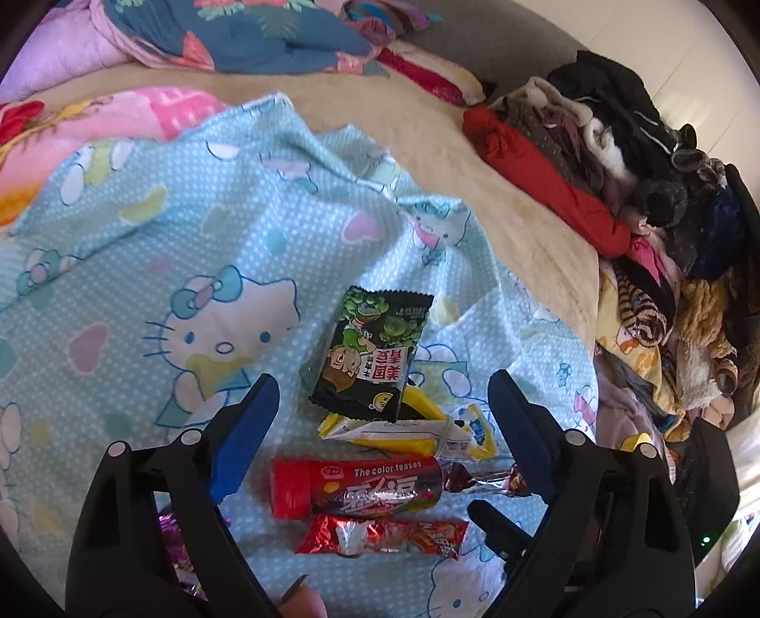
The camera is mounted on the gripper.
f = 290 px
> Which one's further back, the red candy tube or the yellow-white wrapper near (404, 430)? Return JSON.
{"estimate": "yellow-white wrapper"}
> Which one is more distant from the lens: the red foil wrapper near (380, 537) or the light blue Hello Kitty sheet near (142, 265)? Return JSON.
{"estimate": "light blue Hello Kitty sheet"}
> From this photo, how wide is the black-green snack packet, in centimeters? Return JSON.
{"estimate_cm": 4.4}
